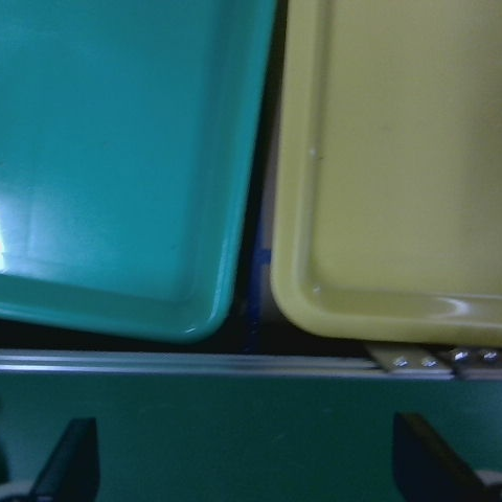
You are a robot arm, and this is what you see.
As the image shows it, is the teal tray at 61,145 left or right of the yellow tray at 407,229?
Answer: Left
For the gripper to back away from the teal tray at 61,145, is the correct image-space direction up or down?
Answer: Down
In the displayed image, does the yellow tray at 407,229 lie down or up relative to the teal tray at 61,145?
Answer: Down
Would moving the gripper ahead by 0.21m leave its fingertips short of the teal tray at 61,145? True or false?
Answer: False
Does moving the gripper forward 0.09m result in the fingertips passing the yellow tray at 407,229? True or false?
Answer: False
